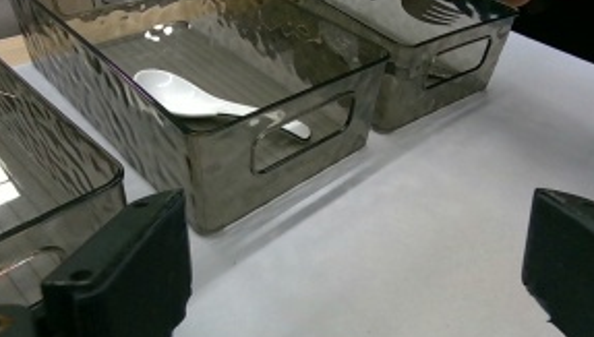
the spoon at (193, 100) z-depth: 0.343 metres
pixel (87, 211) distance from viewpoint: 0.184 metres
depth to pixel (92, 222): 0.189 metres
